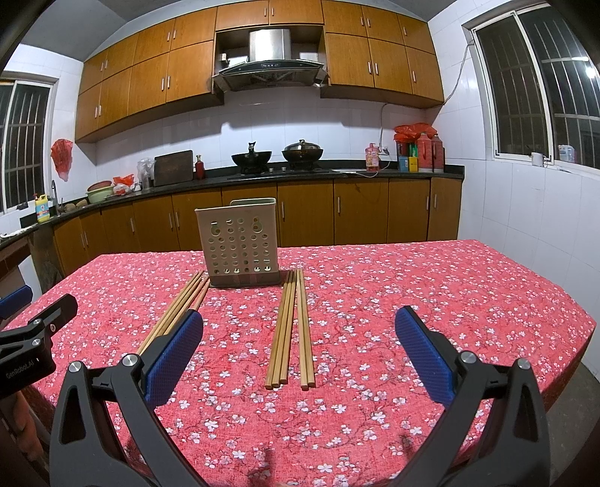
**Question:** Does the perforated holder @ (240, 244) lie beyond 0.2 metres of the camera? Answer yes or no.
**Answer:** Yes

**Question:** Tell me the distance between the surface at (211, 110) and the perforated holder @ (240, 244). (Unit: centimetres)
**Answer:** Around 200.1 centimetres.

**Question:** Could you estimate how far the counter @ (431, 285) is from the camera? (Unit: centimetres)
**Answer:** Somewhere near 36.3 centimetres.

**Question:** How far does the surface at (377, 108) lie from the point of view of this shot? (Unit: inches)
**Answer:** About 74.0 inches.

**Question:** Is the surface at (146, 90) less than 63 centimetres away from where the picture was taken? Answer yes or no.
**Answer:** No

